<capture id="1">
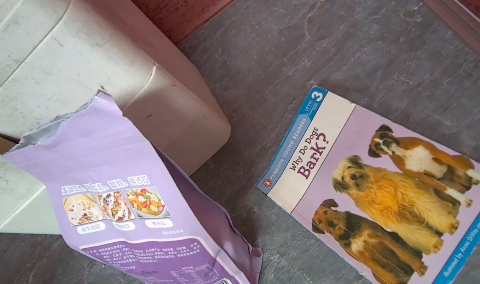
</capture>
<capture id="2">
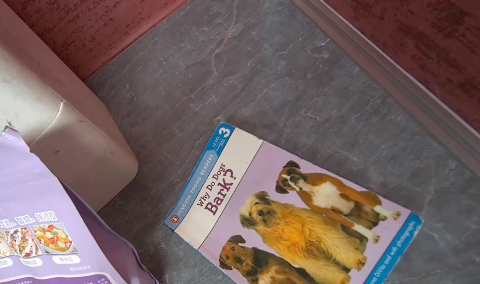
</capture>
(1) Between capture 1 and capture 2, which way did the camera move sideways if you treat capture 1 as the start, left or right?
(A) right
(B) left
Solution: (A) right
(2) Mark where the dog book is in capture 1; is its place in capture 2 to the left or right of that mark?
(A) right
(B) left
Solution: (B) left
